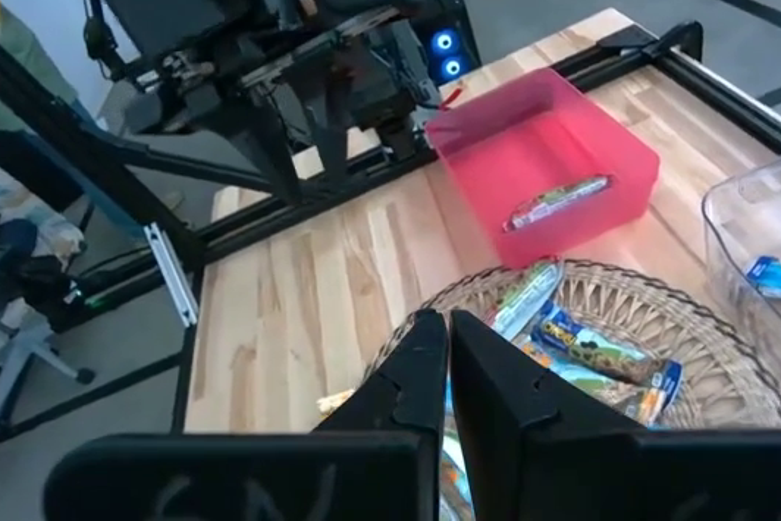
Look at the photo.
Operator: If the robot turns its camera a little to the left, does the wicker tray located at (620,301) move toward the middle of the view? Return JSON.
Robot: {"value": "no"}
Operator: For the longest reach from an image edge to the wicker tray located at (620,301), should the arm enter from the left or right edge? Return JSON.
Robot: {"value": "left"}
